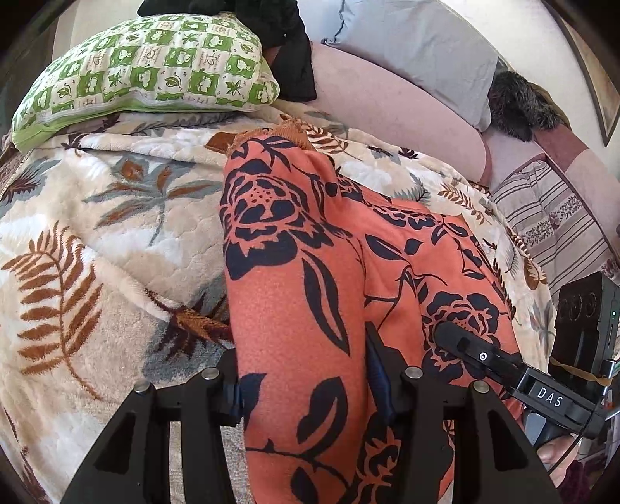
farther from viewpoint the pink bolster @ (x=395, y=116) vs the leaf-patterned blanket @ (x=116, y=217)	pink bolster
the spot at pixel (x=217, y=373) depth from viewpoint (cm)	7.7
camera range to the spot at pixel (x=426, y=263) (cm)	16.5
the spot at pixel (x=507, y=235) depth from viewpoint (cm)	55.3
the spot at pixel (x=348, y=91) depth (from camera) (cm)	41.2
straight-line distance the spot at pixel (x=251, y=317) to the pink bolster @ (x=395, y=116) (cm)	58.4
